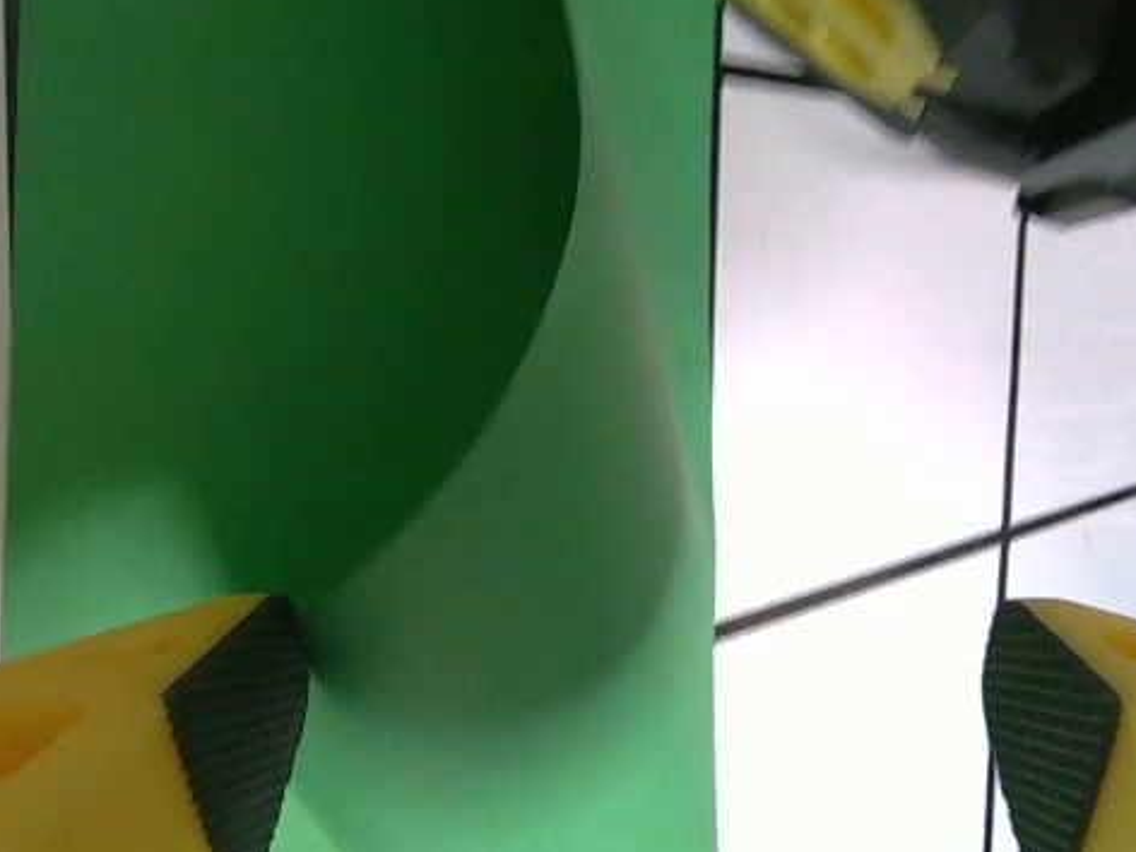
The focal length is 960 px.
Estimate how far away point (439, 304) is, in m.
0.134
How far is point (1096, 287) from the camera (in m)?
0.249
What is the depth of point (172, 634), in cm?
8.2
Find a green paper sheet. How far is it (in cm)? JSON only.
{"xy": [371, 58], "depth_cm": 12.5}
